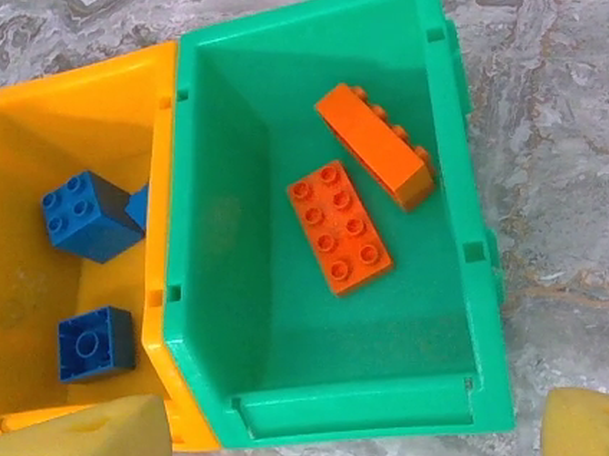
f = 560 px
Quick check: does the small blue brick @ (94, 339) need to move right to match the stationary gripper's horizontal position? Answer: Yep
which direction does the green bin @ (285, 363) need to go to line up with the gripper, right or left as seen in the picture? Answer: right
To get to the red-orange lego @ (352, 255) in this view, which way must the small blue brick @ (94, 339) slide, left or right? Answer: right
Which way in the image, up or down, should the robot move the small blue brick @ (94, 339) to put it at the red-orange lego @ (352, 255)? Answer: up
